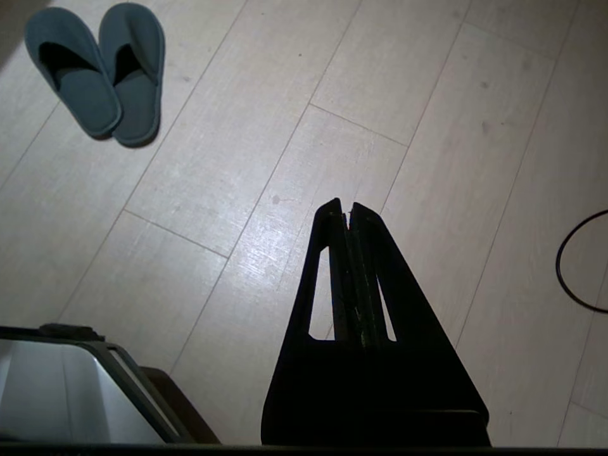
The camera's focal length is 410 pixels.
Operator: Compute the depth of the point at (601, 180) in camera coordinates. (in metres) Roughly is fine.
Robot: Around 0.73 m
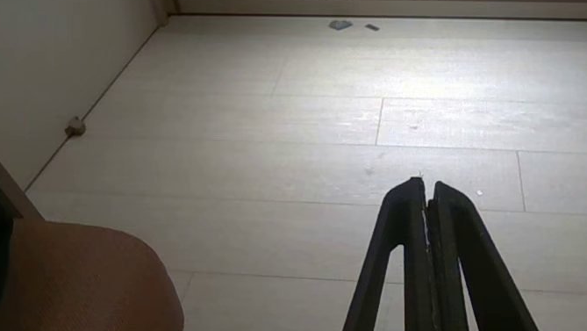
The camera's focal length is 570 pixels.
Operator: Compute the depth of the point at (32, 76) in camera coordinates. (in metres) Roughly is fine.
Robot: Around 1.33 m
